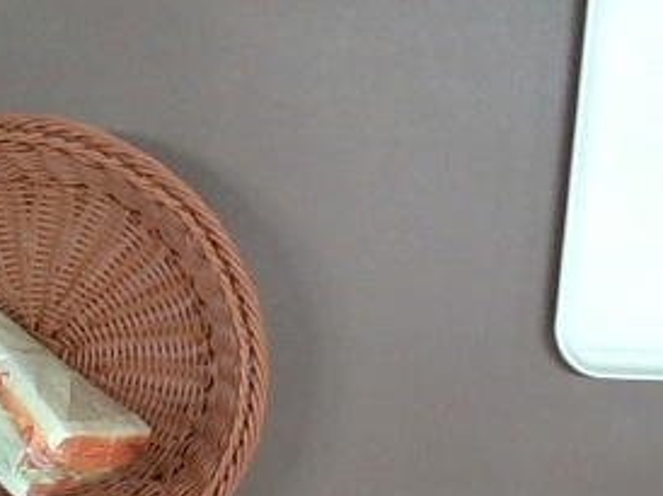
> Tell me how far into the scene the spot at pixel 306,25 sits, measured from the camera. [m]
Approx. 0.584 meters.
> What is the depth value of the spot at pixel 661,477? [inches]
Approx. 24.6 inches.
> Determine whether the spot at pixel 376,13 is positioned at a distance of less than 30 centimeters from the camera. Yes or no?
No.
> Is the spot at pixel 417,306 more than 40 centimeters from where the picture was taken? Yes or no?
Yes.
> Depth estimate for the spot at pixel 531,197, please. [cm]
Approx. 60.1 centimeters.
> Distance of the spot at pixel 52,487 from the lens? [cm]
Approx. 48.9 centimeters.
